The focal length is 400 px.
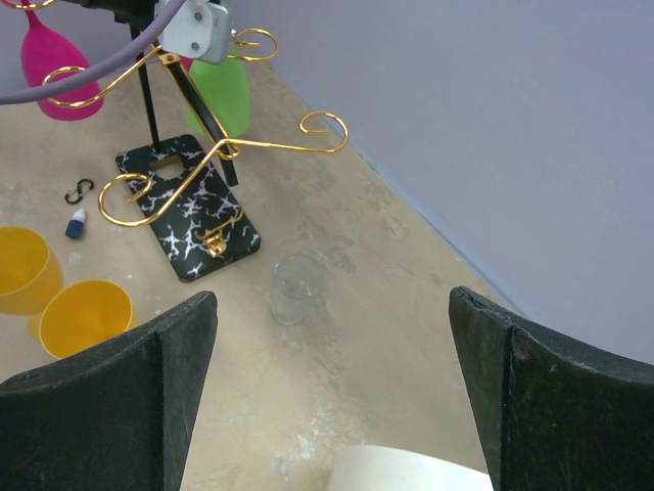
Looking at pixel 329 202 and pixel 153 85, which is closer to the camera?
pixel 329 202

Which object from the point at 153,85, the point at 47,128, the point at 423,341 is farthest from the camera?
the point at 153,85

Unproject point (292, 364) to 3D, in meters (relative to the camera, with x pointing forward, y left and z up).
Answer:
(0.580, 0.060, -0.164)

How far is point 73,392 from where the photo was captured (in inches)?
2.68

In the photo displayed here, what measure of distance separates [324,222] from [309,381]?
276mm

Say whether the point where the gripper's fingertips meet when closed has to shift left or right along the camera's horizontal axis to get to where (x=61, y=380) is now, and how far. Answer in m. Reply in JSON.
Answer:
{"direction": "left", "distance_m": 0.048}

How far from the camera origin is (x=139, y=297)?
0.579 meters

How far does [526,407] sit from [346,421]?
0.509 meters

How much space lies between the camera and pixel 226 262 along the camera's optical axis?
0.621 metres

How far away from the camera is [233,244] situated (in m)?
0.632

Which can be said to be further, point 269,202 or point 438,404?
point 269,202

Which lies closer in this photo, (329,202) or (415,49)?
(415,49)

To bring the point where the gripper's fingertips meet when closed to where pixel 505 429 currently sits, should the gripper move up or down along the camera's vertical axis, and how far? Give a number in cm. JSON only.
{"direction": "down", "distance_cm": 3.0}

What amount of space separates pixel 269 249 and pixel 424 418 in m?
0.354

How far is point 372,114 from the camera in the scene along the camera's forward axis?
758 mm

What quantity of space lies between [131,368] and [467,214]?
68.8 cm

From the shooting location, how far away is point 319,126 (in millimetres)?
835

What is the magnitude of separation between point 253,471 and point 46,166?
0.576 m

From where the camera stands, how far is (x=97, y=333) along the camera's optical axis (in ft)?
1.541

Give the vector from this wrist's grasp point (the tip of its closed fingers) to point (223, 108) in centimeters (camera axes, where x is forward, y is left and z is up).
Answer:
(35.4, 13.8, 19.5)

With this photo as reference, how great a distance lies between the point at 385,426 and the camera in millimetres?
566

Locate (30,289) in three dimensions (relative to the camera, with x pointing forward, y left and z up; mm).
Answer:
(403, 309, -40)

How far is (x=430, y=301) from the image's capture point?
0.683 m

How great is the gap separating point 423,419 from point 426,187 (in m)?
0.402

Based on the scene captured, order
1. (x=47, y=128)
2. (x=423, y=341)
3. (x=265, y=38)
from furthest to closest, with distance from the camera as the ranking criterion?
(x=265, y=38), (x=47, y=128), (x=423, y=341)

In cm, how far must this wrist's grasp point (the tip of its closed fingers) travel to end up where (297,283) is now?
49.7

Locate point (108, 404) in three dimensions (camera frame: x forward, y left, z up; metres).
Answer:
(0.079, 0.045, -0.030)
